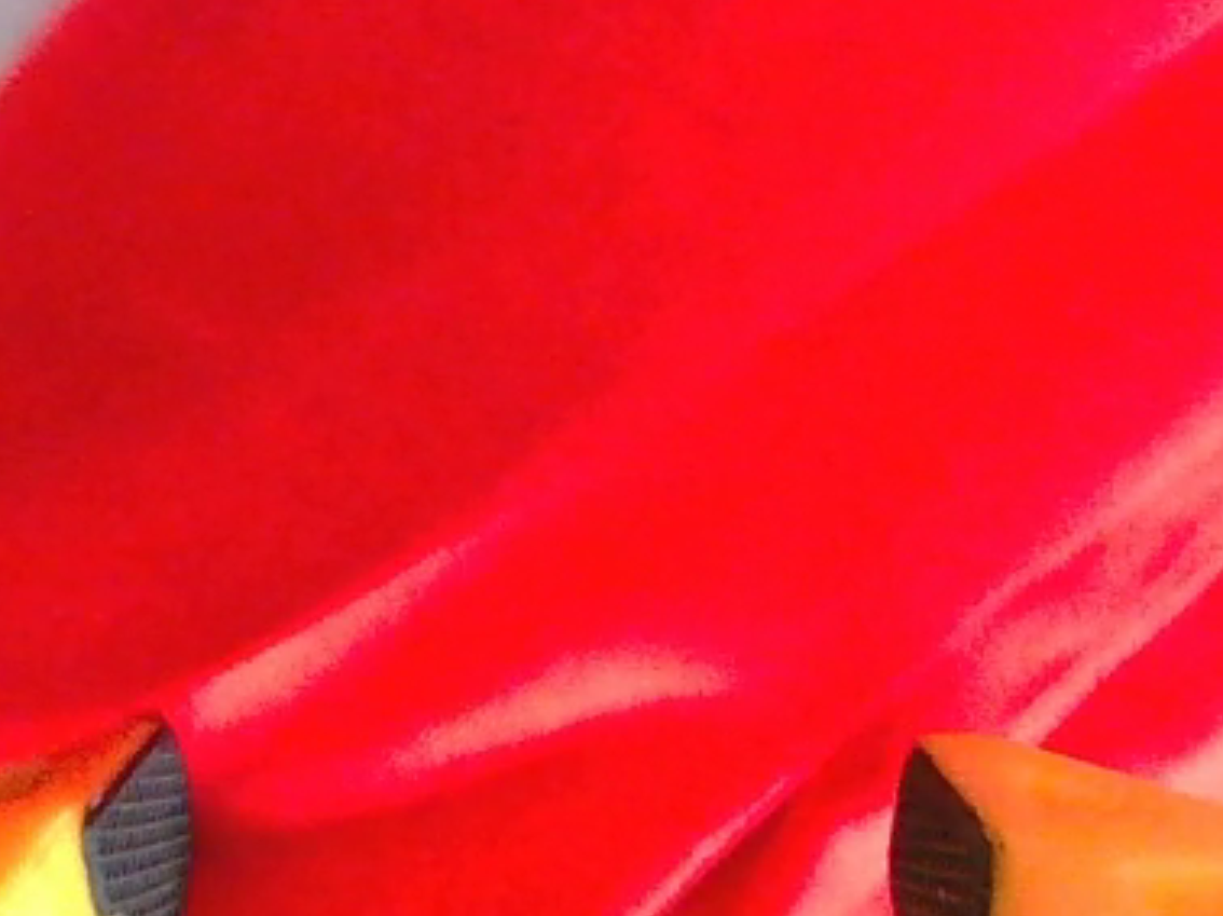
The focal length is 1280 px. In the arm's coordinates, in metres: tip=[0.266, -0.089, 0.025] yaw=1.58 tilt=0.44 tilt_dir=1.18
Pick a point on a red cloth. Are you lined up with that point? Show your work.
Red cloth: pixel (820, 182)
Where the gripper would land: (518, 746)
Error right in the picture ≈ 0.020 m
Error up in the picture ≈ 0.044 m
Picture right, in the arm's axes = (cos(yaw), sin(yaw)) = (cos(1.58), sin(1.58)) = (-0.009, 1.000)
Picture up, in the arm's axes = (-sin(yaw), cos(yaw)) = (-1.000, -0.009)
Move = error right × picture right + error up × picture up = 0.020 × (-0.009, 1.000) + 0.044 × (-1.000, -0.009) = (-0.044, 0.020) m
New position = tip + move = (0.266, -0.089) + (-0.044, 0.020) = (0.222, -0.069) m
Length of the move = √((-0.044)² + 0.020²) = 0.048 m
Lined up (within 0.02 m)? 0.048 ≥ 0.02, so no
